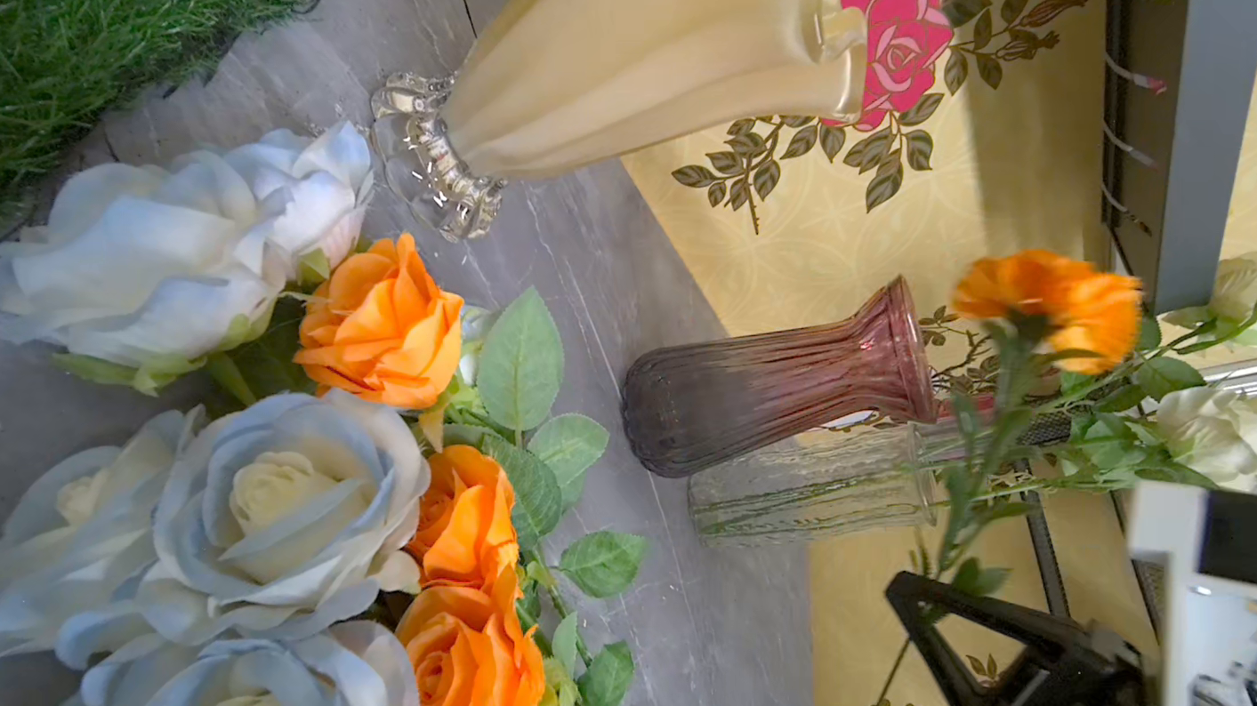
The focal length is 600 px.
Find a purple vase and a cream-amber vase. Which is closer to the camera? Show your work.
Purple vase: at (726, 396), depth: about 45.2 cm
Cream-amber vase: at (667, 28), depth: about 23.6 cm
Compare the depths: 23.6 < 45.2
Answer: cream-amber vase
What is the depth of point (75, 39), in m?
0.198
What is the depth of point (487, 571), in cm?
23.8
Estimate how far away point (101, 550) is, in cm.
15.0
